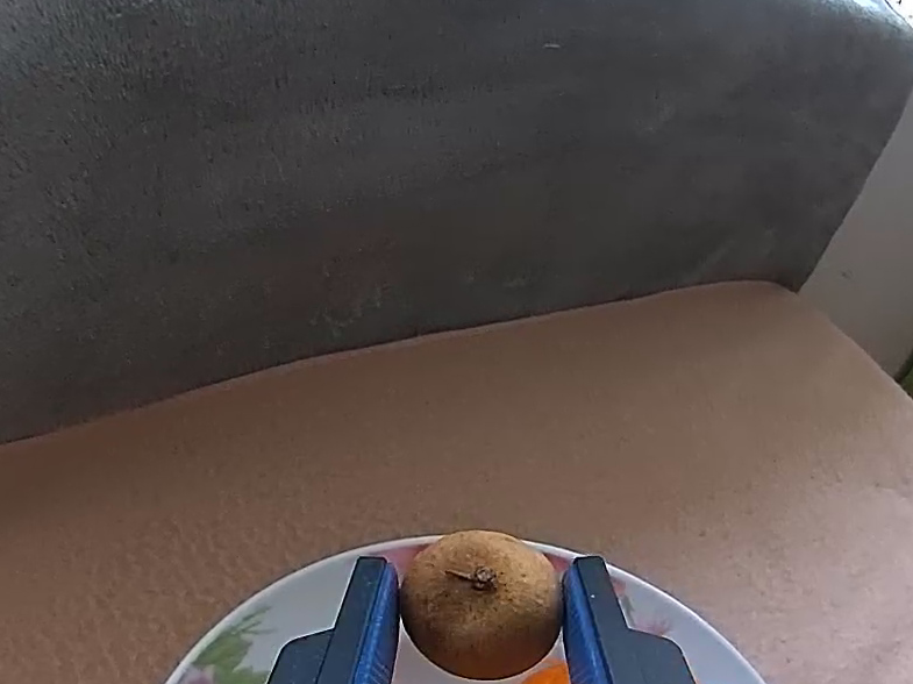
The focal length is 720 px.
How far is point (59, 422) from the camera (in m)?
0.208
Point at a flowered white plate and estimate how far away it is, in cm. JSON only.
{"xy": [216, 657], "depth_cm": 16.3}
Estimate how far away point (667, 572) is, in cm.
24.7
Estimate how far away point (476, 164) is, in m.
0.239
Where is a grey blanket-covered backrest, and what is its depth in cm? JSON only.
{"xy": [216, 122], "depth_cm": 17.3}
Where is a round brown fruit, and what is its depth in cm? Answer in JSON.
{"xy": [484, 605], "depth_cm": 11.2}
